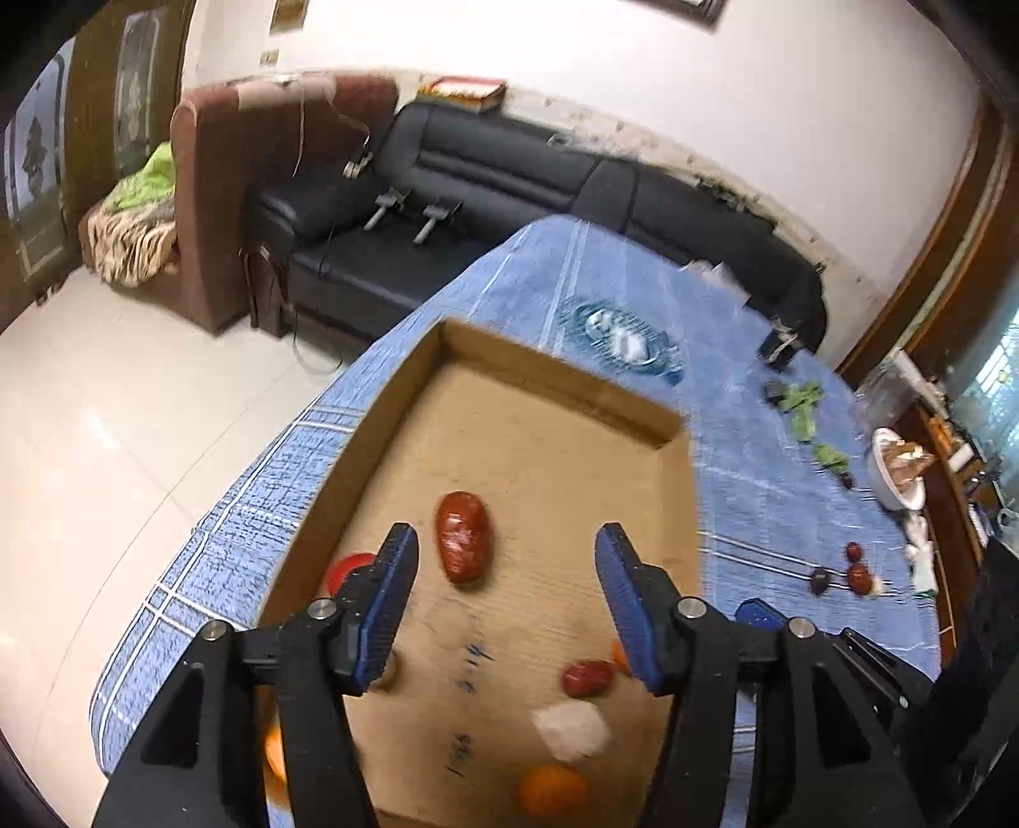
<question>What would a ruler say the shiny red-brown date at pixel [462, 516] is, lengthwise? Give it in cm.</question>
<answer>It's 4.6 centimetres long.</answer>
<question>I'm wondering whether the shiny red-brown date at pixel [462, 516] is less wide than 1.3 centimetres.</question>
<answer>no</answer>
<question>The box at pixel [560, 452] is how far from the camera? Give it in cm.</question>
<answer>Maybe 26.8 centimetres.</answer>
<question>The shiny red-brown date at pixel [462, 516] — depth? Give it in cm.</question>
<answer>Looks like 18.7 centimetres.</answer>
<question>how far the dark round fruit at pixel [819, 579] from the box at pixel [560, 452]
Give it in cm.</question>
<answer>roughly 27.5 centimetres</answer>
